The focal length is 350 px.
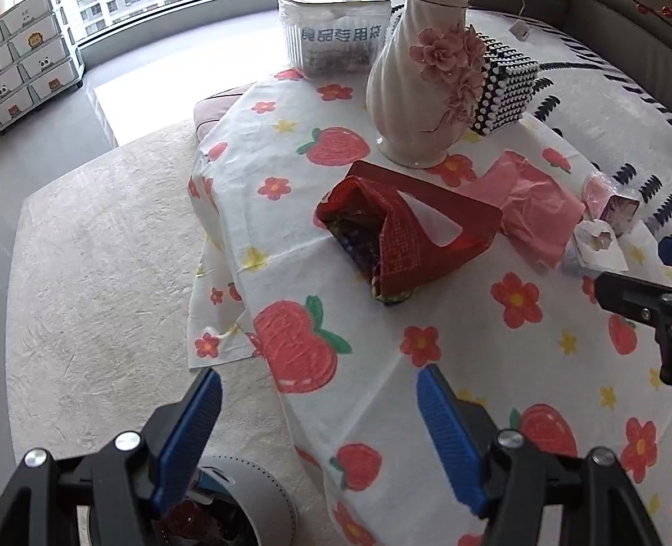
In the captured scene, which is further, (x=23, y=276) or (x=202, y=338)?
(x=23, y=276)

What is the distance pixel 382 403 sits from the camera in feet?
0.79

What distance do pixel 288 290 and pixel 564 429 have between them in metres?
0.27

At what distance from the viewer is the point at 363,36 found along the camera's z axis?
42.3 centimetres

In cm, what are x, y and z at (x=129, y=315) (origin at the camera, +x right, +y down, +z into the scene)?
(-47.8, 9.7, 69.5)

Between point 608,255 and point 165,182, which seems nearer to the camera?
point 608,255

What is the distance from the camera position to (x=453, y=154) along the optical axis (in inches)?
15.47

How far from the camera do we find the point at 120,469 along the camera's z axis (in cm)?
5.9

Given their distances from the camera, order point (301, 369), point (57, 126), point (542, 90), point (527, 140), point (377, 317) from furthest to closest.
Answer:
point (57, 126) > point (542, 90) > point (527, 140) > point (377, 317) > point (301, 369)

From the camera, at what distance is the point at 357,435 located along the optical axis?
0.23 m

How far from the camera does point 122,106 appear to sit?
1267 millimetres

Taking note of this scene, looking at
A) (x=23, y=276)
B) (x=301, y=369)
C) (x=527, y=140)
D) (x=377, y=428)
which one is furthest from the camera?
(x=23, y=276)

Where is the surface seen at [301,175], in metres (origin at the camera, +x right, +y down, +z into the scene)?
(-0.037, -0.107, 0.364)

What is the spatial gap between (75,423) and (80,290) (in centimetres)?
35.3

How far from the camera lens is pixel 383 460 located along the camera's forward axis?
0.22 m

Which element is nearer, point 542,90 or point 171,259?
point 542,90

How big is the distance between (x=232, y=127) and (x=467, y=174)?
11.97 inches

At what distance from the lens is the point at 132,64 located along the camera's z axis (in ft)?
5.15

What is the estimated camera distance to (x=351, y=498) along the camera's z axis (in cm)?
20.2

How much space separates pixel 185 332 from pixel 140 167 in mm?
648

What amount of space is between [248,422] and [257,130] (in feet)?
1.65

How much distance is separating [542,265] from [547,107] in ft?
1.31

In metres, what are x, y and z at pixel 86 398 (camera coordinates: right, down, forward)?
(-0.551, 0.277, 0.582)
